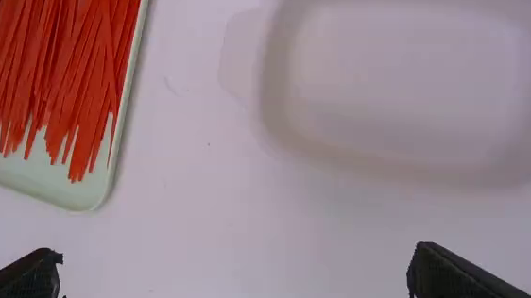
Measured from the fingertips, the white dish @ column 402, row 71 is 220mm away.
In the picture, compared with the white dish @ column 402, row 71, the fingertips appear lower.
